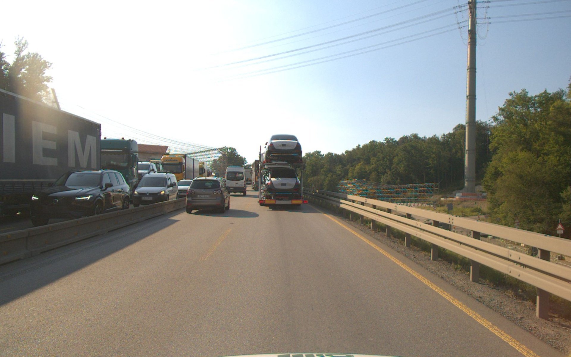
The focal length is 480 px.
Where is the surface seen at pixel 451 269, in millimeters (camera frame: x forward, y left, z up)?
(8509, -2868, -1594)

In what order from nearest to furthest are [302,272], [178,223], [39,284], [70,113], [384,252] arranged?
1. [39,284]
2. [302,272]
3. [384,252]
4. [178,223]
5. [70,113]

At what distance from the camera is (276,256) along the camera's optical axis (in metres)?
9.35

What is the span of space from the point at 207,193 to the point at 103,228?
7699 mm

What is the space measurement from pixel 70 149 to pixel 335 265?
15695 mm

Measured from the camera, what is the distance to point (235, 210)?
2306cm

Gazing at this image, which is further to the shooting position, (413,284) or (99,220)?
(99,220)

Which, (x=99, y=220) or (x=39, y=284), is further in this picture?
(x=99, y=220)

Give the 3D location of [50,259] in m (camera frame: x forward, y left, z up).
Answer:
(8.82, 4.41, -1.48)

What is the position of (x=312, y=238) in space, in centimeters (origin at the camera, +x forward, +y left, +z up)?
(1220, -58, -153)

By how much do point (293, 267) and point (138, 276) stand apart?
2.58 metres

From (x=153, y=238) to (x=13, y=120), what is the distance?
7.23 meters

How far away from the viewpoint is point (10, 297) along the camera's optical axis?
6.00 m

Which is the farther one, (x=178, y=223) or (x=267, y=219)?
(x=267, y=219)

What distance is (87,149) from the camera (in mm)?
22178

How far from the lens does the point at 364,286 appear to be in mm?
6763

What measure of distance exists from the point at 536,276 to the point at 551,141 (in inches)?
3000

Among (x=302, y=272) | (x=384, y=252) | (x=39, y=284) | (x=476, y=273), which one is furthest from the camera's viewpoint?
(x=384, y=252)

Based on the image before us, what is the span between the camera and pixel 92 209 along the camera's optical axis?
14.9 meters

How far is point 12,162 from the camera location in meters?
15.5

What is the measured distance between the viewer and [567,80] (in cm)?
6701

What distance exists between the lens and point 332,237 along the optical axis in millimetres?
12597

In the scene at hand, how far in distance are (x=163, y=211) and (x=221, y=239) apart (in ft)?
30.9
